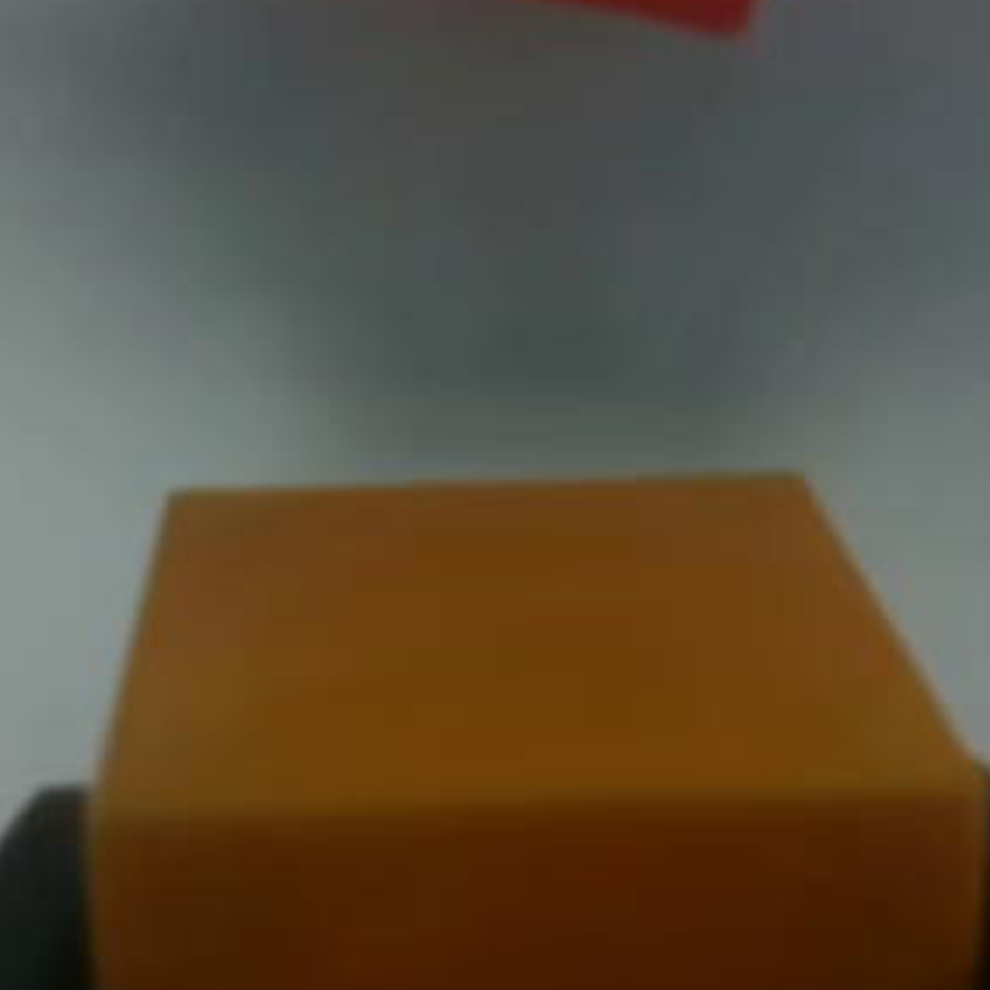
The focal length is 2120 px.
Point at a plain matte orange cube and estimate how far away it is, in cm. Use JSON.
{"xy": [540, 820], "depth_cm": 9.7}
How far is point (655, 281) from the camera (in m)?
0.188
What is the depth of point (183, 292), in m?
0.188
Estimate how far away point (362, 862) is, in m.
0.097
